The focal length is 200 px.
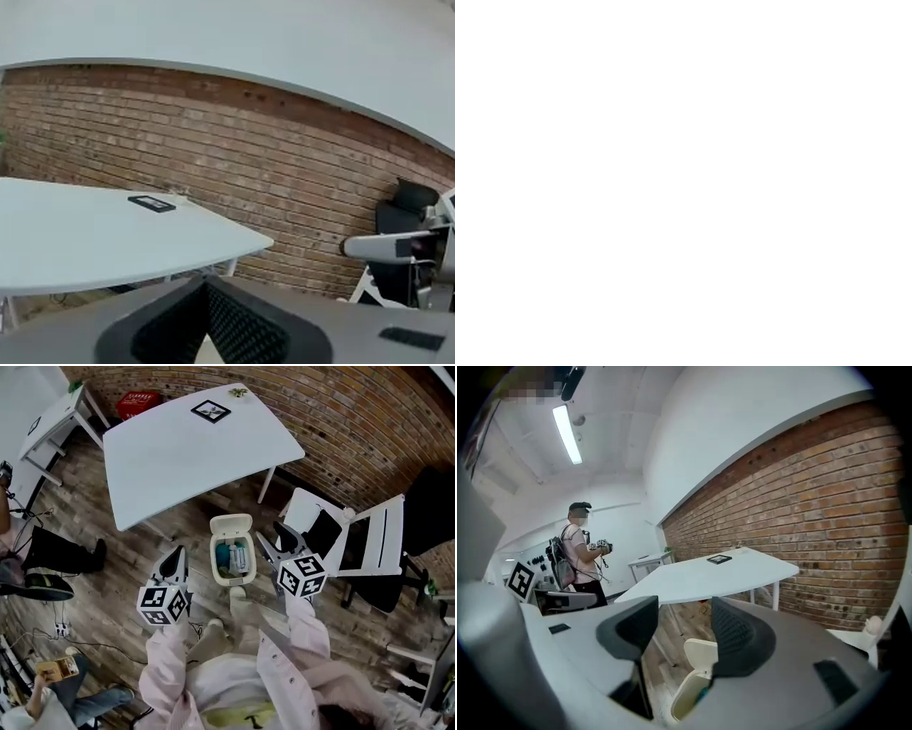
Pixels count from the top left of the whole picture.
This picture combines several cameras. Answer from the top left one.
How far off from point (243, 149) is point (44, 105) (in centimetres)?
147.8

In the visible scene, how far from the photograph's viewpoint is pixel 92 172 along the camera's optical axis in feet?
3.43

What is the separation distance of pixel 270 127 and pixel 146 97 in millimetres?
722

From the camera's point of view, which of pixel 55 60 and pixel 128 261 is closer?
pixel 128 261

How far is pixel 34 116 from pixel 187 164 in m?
1.31

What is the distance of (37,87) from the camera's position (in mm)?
1021

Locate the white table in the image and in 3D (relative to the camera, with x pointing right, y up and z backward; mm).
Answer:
[94,238], at (-270, -119, -341)

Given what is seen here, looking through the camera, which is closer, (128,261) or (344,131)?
(128,261)

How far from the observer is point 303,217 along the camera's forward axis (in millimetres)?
1034

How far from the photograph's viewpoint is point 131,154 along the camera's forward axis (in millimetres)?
1035

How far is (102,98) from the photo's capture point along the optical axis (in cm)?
102.1

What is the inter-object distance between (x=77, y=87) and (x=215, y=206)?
122.1 centimetres

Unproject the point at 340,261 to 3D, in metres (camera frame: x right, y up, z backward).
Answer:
(0.661, -0.457, -1.040)

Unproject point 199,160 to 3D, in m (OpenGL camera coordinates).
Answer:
(-0.151, 0.111, -1.030)

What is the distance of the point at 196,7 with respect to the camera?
0.84 meters

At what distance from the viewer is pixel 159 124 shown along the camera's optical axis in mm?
1024

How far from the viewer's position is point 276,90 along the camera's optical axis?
1005 millimetres

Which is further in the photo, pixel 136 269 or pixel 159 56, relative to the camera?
pixel 159 56
